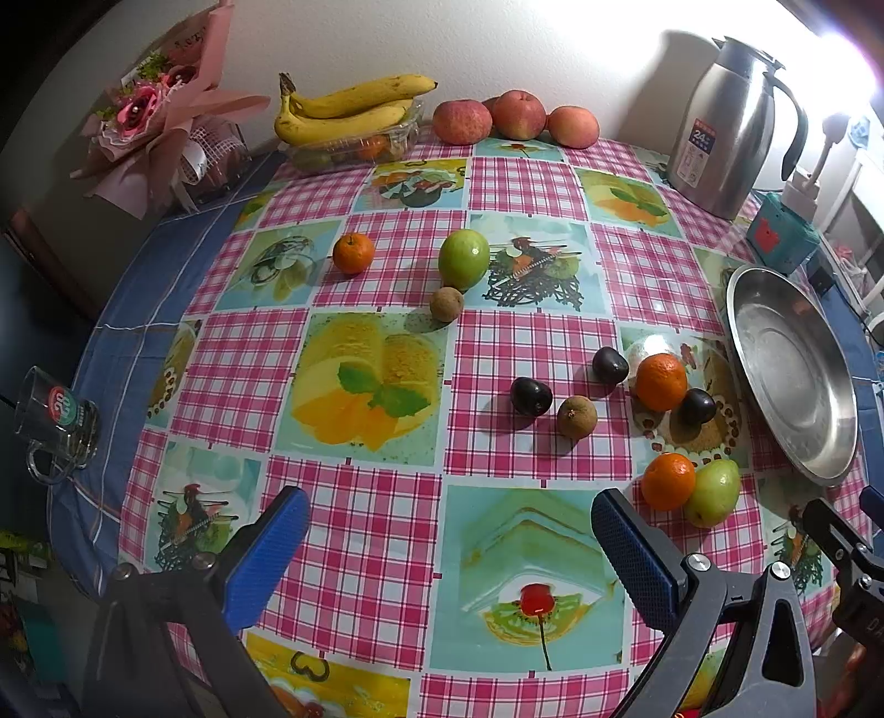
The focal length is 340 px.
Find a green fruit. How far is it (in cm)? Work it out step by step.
Position in the image: (464, 255)
Edges: (441, 248), (486, 271)
Apparent size = √((486 - 441)² + (271 - 248)²) = 51 px
Real size ≈ 3.7 cm
Depth = focal length × real size / apparent size = 340 × 3.7 / 51 = 24.7 cm
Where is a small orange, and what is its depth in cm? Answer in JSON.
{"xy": [354, 250], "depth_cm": 25.4}
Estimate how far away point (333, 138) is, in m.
0.311
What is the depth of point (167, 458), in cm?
21.3
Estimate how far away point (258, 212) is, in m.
0.334
